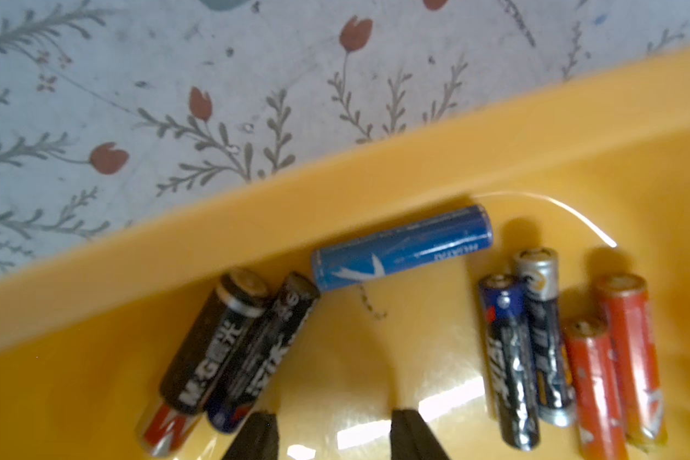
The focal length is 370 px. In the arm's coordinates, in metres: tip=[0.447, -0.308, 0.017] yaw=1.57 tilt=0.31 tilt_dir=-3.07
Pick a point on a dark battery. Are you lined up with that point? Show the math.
Dark battery: pixel (512, 381)
Spot straight below the gripper: (344, 422)
Error right in the picture ≈ 0.041 m
Error up in the picture ≈ 0.014 m
Picture right, in the arm's axes = (cos(yaw), sin(yaw)) = (cos(1.57), sin(1.57)) = (0.001, 1.000)
Picture up, in the arm's axes = (-sin(yaw), cos(yaw)) = (-1.000, 0.001)
Move = error right × picture right + error up × picture up = 0.041 × (0.001, 1.000) + 0.014 × (-1.000, 0.001) = (-0.014, 0.041) m
Goal = tip + move = (0.447, -0.308) + (-0.014, 0.041) = (0.433, -0.267) m
Length of the move = √((-0.014)² + 0.041²) = 0.043 m
Lined up (within 0.02 m)? 0.043 ≥ 0.02, so no
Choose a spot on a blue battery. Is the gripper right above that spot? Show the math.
Blue battery: pixel (451, 235)
Spot straight below the gripper: (344, 422)
Error right in the picture ≈ 0.025 m
Error up in the picture ≈ 0.048 m
Picture right, in the arm's axes = (cos(yaw), sin(yaw)) = (cos(1.57), sin(1.57)) = (0.001, 1.000)
Picture up, in the arm's axes = (-sin(yaw), cos(yaw)) = (-1.000, 0.001)
Move = error right × picture right + error up × picture up = 0.025 × (0.001, 1.000) + 0.048 × (-1.000, 0.001) = (-0.048, 0.025) m
Goal = tip + move = (0.447, -0.308) + (-0.048, 0.025) = (0.399, -0.283) m
Length of the move = √((-0.048)² + 0.025²) = 0.054 m
Lined up (within 0.02 m)? 0.054 ≥ 0.02, so no
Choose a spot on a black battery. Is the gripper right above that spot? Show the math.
Black battery: pixel (239, 299)
Spot straight below the gripper: (344, 422)
Error right in the picture ≈ -0.024 m
Error up in the picture ≈ 0.034 m
Picture right, in the arm's axes = (cos(yaw), sin(yaw)) = (cos(1.57), sin(1.57)) = (0.001, 1.000)
Picture up, in the arm's axes = (-sin(yaw), cos(yaw)) = (-1.000, 0.001)
Move = error right × picture right + error up × picture up = -0.024 × (0.001, 1.000) + 0.034 × (-1.000, 0.001) = (-0.034, -0.024) m
Goal = tip + move = (0.447, -0.308) + (-0.034, -0.024) = (0.413, -0.332) m
Length of the move = √((-0.034)² + (-0.024)²) = 0.042 m
Lined up (within 0.02 m)? 0.042 ≥ 0.02, so no
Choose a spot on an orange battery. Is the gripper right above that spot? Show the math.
Orange battery: pixel (589, 344)
Spot straight below the gripper: (344, 422)
Error right in the picture ≈ 0.059 m
Error up in the picture ≈ 0.023 m
Picture right, in the arm's axes = (cos(yaw), sin(yaw)) = (cos(1.57), sin(1.57)) = (0.001, 1.000)
Picture up, in the arm's axes = (-sin(yaw), cos(yaw)) = (-1.000, 0.001)
Move = error right × picture right + error up × picture up = 0.059 × (0.001, 1.000) + 0.023 × (-1.000, 0.001) = (-0.023, 0.059) m
Goal = tip + move = (0.447, -0.308) + (-0.023, 0.059) = (0.424, -0.249) m
Length of the move = √((-0.023)² + 0.059²) = 0.063 m
Lined up (within 0.02 m)? 0.063 ≥ 0.02, so no
